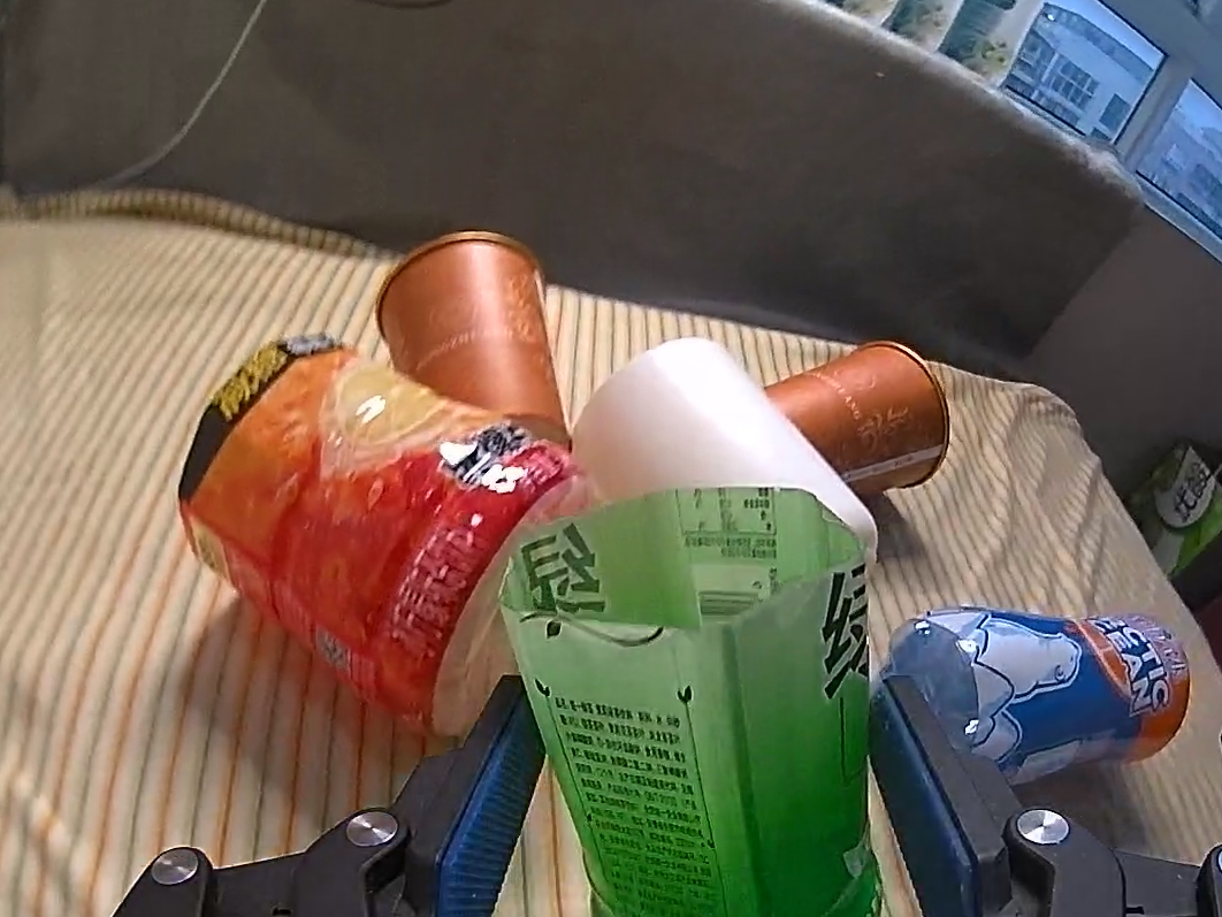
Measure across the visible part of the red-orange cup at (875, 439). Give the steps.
True size ≈ 6.2 cm
Endpoints: (840, 357), (896, 488)
Apparent size = √((896 − 840)² + (488 − 357)²) = 142 px
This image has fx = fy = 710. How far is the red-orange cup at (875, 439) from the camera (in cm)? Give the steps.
Depth = focal length × true size / apparent size = 710 × 6.2 / 142 = 31.0 cm
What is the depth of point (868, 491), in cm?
30.2
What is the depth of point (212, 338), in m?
0.252
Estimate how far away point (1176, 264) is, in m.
0.500
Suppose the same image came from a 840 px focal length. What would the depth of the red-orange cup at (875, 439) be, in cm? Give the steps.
Depth = focal length × true size / apparent size = 840 × 6.2 / 142 = 36.7 cm
